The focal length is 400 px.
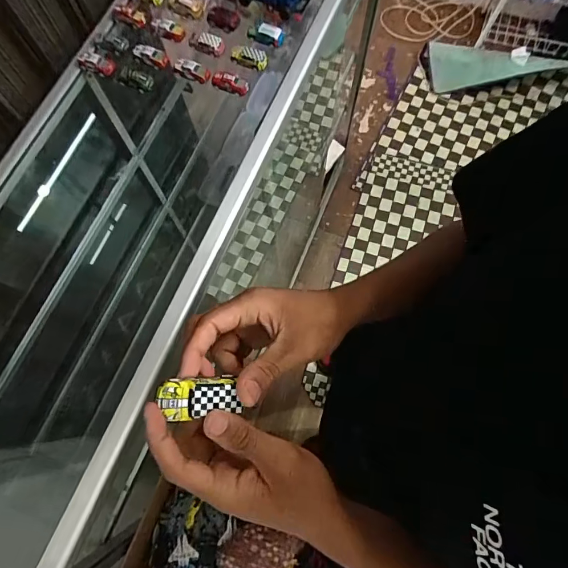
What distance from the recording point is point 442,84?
2.032 m

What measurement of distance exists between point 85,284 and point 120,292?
0.318 m

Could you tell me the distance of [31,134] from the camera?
0.755 metres

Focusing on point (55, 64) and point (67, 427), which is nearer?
point (55, 64)

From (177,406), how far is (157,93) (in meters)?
1.106

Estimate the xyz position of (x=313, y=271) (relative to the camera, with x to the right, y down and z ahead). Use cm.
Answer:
(12.7, -5.5, 172.2)

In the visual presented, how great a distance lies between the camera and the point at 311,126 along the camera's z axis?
6.527 ft

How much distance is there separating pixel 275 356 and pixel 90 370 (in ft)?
4.580

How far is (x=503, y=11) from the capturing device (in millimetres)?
1891

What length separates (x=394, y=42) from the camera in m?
2.128

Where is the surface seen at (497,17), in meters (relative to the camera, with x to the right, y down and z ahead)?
(1.013, -1.265, 1.896)

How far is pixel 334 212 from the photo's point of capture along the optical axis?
1.811 metres

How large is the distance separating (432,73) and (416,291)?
2.015 meters

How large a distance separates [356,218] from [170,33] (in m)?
1.179

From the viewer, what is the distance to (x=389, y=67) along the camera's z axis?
213.7 cm

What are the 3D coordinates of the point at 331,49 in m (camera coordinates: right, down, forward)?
(0.251, -1.233, 2.101)

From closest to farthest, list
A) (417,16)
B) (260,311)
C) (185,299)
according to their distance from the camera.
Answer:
(260,311) → (185,299) → (417,16)

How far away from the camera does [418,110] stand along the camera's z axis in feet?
6.471

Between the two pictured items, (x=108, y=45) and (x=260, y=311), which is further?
(x=108, y=45)

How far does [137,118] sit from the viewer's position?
1190mm

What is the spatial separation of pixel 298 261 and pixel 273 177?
441mm

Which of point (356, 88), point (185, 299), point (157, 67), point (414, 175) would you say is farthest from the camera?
point (414, 175)

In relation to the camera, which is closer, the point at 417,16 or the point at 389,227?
the point at 389,227
